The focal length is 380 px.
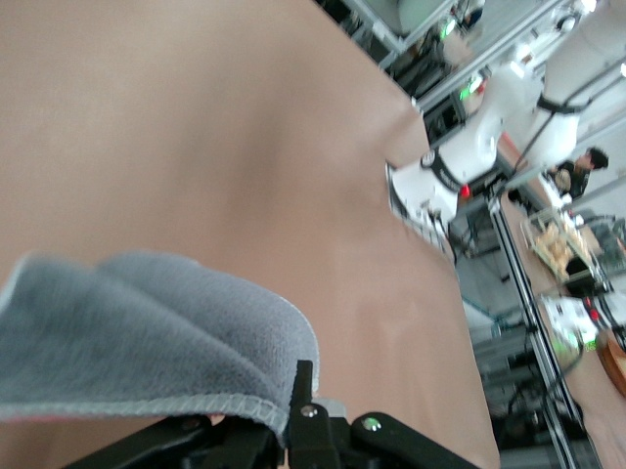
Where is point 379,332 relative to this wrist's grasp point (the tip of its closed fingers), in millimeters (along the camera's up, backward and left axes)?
(-105, -511, -123)

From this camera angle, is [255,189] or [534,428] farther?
[534,428]

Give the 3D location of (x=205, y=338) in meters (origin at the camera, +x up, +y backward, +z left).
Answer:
(-0.039, -0.147, 0.043)

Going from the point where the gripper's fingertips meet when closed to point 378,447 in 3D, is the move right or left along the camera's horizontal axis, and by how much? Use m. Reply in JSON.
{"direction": "right", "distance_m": 0.027}

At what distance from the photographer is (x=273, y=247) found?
0.596m

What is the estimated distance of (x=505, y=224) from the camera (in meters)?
1.776

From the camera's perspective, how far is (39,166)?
40.7 cm

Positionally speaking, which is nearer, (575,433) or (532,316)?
(575,433)

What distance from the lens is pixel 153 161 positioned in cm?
51.5

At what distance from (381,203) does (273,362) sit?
2.645 ft

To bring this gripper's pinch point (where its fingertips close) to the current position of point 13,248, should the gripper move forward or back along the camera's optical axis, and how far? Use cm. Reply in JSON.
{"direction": "forward", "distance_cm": 19.0}

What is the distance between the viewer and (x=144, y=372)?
0.139 m

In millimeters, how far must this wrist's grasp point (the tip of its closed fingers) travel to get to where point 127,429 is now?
271

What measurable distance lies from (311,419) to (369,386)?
0.518 metres

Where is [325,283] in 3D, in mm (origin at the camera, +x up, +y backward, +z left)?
(-76, -641, -15)

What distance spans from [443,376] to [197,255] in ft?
1.776

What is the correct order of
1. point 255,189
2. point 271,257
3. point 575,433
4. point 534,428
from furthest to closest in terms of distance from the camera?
1. point 534,428
2. point 575,433
3. point 255,189
4. point 271,257

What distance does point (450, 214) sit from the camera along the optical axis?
40.63 inches

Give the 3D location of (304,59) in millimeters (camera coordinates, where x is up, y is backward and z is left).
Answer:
(492, -1031, 31)

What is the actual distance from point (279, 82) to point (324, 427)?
874mm

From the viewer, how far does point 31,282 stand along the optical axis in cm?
18.2

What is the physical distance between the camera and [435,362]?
0.752m

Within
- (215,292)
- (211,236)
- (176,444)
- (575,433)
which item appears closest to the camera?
(176,444)

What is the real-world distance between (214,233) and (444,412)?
525 mm

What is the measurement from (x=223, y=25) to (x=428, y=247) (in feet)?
2.356

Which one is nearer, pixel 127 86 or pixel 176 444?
pixel 176 444

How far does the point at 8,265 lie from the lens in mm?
346
